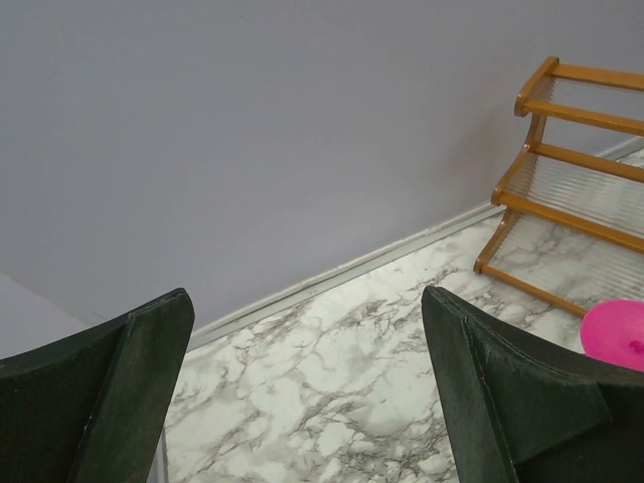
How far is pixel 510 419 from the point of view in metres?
0.082

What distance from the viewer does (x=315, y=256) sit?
745 mm

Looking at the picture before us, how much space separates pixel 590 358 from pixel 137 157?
527 millimetres

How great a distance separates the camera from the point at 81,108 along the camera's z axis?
1.427 ft

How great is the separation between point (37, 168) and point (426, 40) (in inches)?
20.14

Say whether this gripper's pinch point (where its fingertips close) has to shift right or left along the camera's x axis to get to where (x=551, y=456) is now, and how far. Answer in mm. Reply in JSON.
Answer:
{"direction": "right", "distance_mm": 47}

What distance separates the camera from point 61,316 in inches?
24.14

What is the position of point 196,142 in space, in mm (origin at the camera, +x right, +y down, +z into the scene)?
(-167, -135, 510)

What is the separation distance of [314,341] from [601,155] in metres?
0.681

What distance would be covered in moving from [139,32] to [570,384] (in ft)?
1.577

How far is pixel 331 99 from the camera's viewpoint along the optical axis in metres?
0.533

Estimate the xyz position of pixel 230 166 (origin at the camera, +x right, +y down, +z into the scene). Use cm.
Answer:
(-13.3, -11.2, 55.2)

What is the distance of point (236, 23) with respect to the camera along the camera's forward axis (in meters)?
0.430

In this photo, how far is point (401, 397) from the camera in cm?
60.1

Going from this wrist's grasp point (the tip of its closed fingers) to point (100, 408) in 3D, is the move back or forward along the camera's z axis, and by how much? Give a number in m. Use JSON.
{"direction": "back", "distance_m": 0.061}

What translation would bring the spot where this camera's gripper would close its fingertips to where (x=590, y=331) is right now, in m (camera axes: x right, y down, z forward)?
(0.211, 0.047, 0.152)

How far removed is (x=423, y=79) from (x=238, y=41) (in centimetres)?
26.4

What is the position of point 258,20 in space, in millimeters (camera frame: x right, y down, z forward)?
(-75, -252, 436)

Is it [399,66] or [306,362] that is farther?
[306,362]

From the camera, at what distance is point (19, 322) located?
52.6 centimetres

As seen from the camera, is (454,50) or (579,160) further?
(579,160)

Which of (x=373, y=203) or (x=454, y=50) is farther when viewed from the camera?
(x=373, y=203)

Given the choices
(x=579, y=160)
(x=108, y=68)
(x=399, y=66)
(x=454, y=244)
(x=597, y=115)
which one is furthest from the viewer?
(x=454, y=244)

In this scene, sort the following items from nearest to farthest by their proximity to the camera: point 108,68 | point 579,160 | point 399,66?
1. point 108,68
2. point 399,66
3. point 579,160

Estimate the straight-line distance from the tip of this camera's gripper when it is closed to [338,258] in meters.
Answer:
0.624

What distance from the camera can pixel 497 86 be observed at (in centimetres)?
61.0

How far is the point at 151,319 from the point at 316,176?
1.706ft
